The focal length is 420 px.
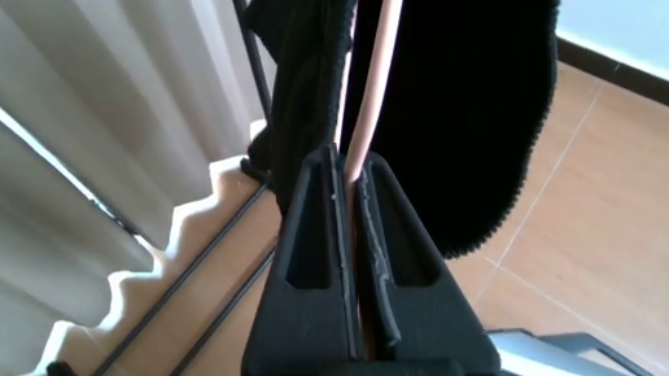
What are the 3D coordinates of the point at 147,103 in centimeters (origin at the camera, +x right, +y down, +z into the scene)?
(-39.9, -18.1, 86.8)

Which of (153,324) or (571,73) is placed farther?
(571,73)

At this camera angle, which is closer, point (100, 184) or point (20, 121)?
point (20, 121)

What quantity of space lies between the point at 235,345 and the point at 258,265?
0.728 ft

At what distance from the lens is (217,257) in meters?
1.220

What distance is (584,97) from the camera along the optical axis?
1474mm

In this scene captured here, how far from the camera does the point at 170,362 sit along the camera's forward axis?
1.078 meters

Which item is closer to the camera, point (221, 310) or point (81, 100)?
point (81, 100)

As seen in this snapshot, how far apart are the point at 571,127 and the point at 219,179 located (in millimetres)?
1159

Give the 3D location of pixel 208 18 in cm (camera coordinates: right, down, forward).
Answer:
(-28.9, -38.5, 93.3)

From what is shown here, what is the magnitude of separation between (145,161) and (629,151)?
143.1 cm

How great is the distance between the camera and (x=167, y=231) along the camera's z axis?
1.203 metres

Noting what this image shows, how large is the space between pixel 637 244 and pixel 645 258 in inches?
1.66

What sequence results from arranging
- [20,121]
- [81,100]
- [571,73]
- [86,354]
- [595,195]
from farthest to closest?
[571,73]
[595,195]
[86,354]
[81,100]
[20,121]

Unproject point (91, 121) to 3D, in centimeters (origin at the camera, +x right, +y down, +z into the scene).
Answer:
(-50.2, -13.8, 83.5)

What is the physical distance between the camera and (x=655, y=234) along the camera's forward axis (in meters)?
1.216

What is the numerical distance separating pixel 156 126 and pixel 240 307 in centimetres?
53.3

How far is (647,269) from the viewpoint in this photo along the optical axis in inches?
45.92

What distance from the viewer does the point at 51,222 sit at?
88.1cm

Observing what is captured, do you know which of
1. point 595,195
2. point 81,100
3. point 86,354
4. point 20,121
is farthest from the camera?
point 595,195

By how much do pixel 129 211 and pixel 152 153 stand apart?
151 mm

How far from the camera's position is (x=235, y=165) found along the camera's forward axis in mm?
1345

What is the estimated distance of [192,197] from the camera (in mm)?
1244
